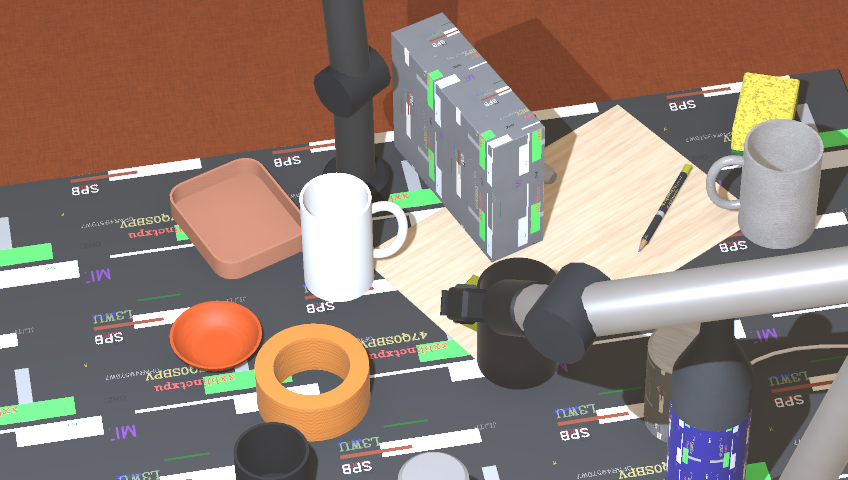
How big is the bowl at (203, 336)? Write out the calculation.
Real span ≈ 9.2 cm
Opposite edges: (170, 336), (261, 336)
Span in the image = 261 - 170 = 91 px
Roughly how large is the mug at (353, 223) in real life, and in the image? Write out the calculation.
Real span ≈ 12.8 cm
Opposite edges: (351, 175), (358, 296)
Span in the image = sqrt((358 - 351)^2 + (296 - 175)^2) = 121 px
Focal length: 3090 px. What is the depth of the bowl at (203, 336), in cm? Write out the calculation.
Distance from the camera = focal length * real span / span in the image = 3090 * 9.2 / 91 = 312.4 cm
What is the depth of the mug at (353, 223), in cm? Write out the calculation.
Distance from the camera = focal length * real span / span in the image = 3090 * 12.8 / 121 = 326.9 cm
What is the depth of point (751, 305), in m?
2.530
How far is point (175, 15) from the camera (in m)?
4.383
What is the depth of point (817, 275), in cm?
250.1
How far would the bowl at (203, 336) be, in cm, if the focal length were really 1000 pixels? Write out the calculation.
Distance from the camera = focal length * real span / span in the image = 1000 * 9.2 / 91 = 101.1 cm
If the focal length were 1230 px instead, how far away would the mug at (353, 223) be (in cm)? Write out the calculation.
Distance from the camera = focal length * real span / span in the image = 1230 * 12.8 / 121 = 130.1 cm
